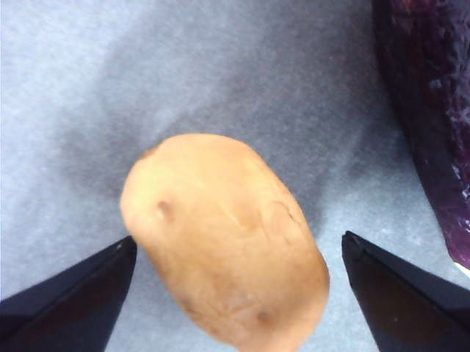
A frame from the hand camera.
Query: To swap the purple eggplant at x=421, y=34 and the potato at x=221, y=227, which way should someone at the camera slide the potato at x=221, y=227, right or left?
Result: right
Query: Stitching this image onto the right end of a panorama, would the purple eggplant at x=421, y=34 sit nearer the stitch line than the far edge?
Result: no
